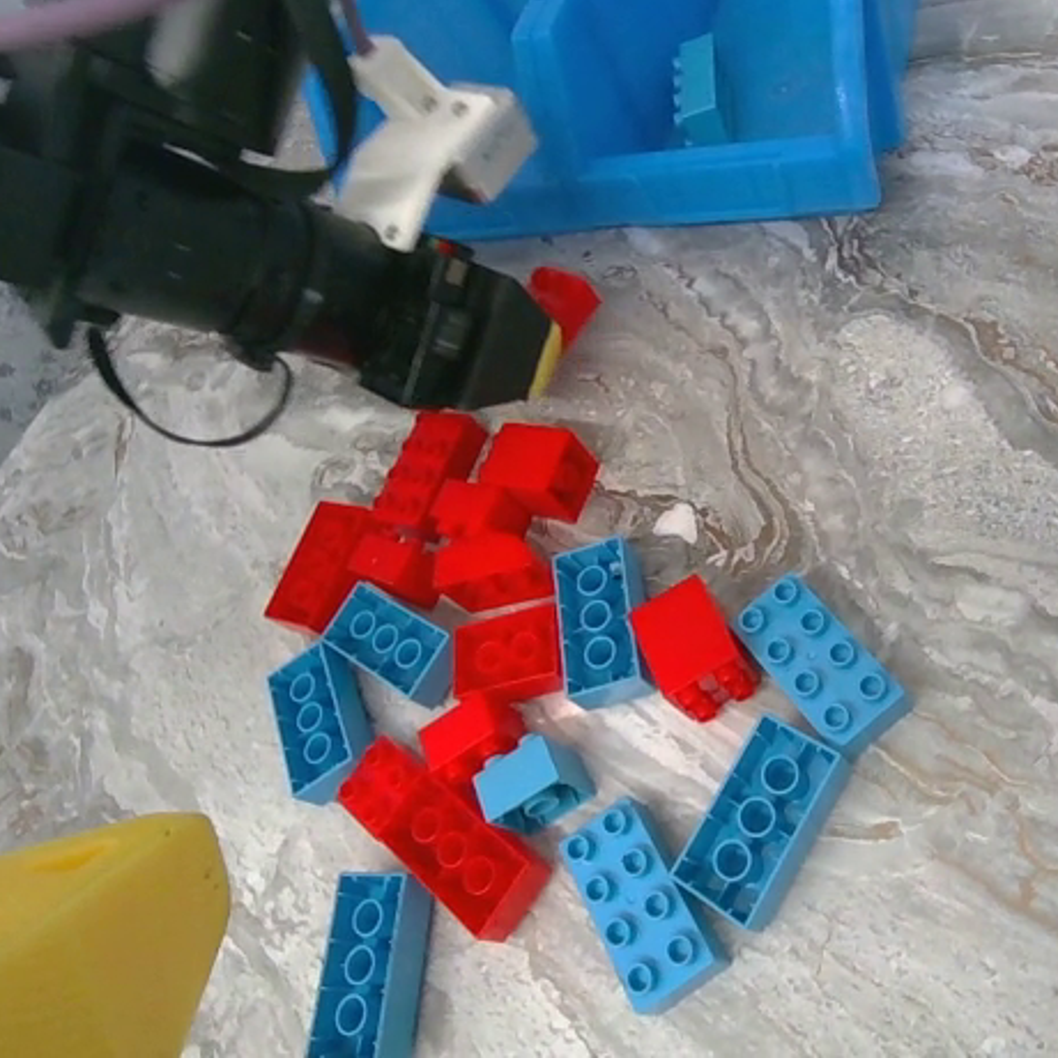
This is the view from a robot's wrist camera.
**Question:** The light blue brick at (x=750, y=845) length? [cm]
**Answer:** 6.3 centimetres.

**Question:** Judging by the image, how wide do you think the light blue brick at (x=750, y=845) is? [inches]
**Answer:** 1.4 inches.

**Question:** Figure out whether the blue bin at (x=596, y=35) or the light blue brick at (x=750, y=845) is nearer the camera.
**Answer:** The light blue brick.

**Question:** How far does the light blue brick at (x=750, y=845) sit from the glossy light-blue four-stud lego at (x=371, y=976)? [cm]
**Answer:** 14.7 centimetres.

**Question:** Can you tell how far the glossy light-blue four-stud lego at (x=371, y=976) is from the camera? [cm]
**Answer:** 32.1 centimetres.

